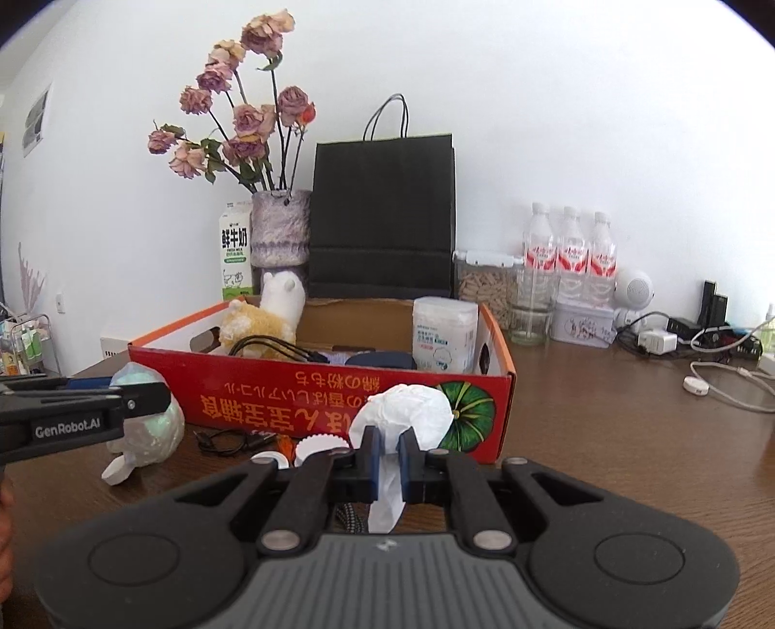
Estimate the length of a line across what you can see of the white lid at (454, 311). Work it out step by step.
Real size ≈ 6.7 cm
Endpoints: (413, 304), (478, 315)
Size in pixels = sqrt((478 - 413)^2 + (315 - 304)^2) = 66 px
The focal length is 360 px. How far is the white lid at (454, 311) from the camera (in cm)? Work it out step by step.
Depth = focal length * real size / size in pixels = 360 * 6.7 / 66 = 36.5 cm
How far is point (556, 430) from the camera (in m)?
0.28
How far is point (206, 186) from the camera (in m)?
0.75
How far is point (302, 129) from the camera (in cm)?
46.2
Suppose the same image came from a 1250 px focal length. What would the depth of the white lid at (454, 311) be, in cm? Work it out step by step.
Depth = focal length * real size / size in pixels = 1250 * 6.7 / 66 = 126.9 cm
